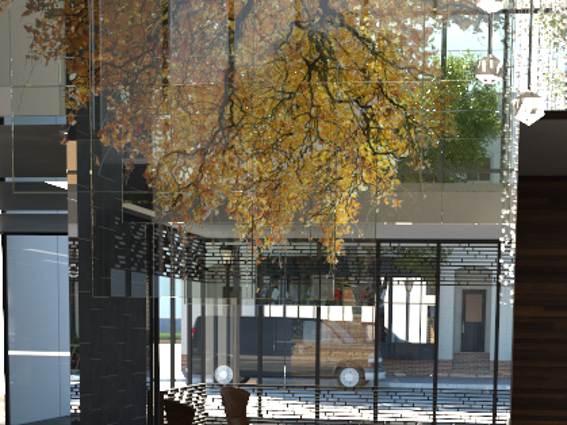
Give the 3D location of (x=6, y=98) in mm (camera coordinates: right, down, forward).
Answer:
(-1737, -681, 7788)

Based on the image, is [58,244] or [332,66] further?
[58,244]

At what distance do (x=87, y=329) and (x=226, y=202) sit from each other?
63.8 inches

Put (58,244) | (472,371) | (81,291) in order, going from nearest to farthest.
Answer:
(472,371), (81,291), (58,244)

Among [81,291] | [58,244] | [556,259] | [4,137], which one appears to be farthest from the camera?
[58,244]

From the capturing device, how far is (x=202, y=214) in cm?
652

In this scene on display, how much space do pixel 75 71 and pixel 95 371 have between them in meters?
1.91

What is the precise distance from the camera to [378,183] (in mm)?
6345

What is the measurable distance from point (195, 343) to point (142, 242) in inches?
42.3

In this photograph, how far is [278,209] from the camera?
6438 mm

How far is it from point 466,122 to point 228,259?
1.45m

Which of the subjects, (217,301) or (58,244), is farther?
(58,244)

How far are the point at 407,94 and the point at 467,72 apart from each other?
0.32 meters

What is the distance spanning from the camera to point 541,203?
9946 mm

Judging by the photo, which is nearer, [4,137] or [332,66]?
[332,66]

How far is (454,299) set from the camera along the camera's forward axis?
7.12m

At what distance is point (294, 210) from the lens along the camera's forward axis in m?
6.42

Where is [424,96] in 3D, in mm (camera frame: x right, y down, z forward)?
(738, -584, 6341)

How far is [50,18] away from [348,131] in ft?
5.73

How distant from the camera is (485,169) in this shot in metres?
6.24

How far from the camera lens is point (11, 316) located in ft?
56.9

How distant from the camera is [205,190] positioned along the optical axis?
652 centimetres

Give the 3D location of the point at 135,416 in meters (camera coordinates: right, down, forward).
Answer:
(-0.95, 1.29, 7.43)
